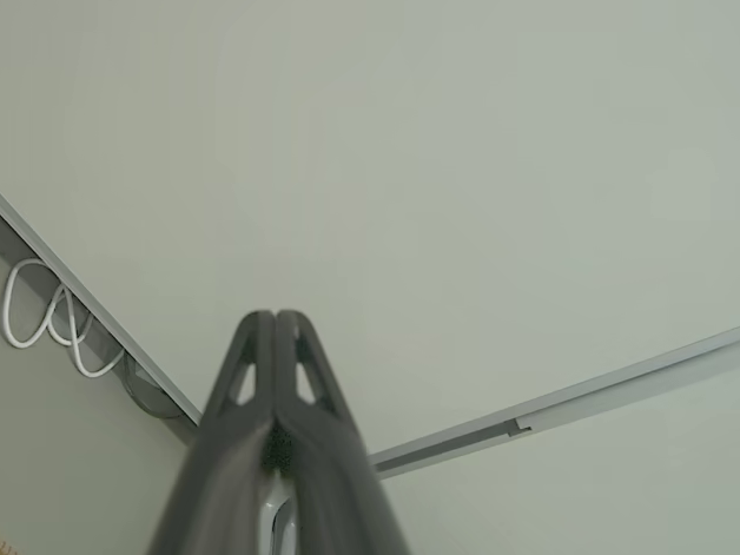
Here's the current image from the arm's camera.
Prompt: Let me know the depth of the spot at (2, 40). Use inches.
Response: 21.6 inches

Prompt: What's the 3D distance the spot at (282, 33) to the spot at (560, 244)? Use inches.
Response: 16.1 inches

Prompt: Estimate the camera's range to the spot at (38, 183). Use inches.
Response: 24.9 inches

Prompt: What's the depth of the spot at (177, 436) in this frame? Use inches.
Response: 35.6 inches

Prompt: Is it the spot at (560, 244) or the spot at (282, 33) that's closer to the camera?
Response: The spot at (282, 33)

